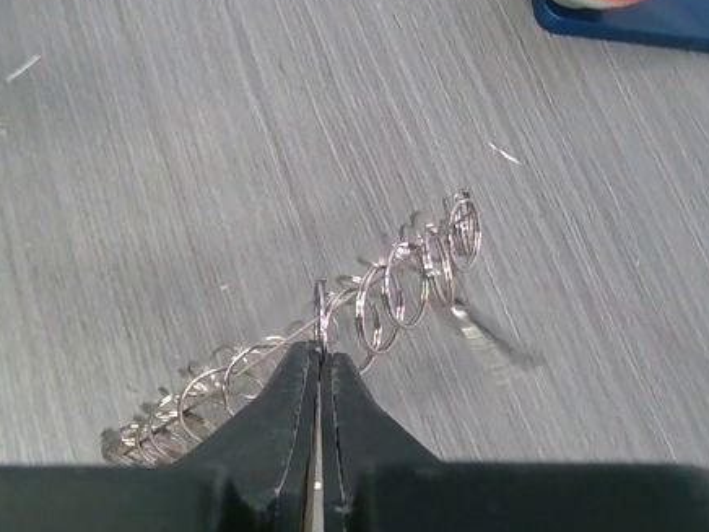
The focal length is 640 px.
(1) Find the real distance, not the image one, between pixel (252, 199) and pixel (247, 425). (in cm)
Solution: 27.6 cm
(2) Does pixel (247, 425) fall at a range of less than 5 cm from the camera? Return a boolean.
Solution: False
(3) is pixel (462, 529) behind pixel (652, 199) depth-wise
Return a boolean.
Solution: False
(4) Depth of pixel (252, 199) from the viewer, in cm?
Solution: 36.0 cm
